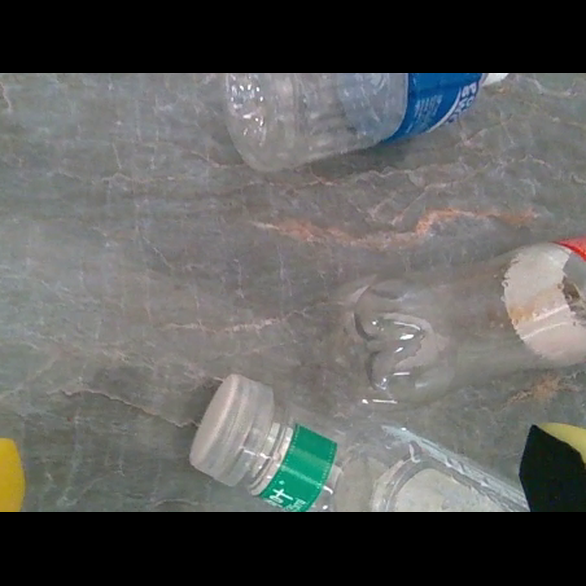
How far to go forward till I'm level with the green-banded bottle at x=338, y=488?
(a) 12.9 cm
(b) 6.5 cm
b
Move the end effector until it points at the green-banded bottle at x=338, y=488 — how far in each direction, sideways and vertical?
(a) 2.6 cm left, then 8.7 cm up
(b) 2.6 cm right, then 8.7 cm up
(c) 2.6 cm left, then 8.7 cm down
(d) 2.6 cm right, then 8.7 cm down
d
